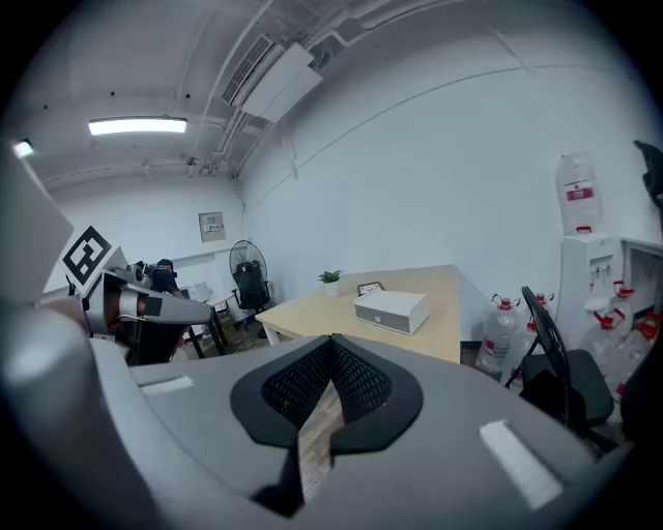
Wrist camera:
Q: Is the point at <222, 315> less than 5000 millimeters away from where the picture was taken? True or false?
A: true
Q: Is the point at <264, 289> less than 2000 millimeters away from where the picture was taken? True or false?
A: false
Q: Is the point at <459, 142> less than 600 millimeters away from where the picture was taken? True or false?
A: false
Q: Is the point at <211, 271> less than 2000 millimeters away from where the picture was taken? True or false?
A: false
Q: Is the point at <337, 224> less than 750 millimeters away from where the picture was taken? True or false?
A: false
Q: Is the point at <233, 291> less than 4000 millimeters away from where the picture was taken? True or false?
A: true
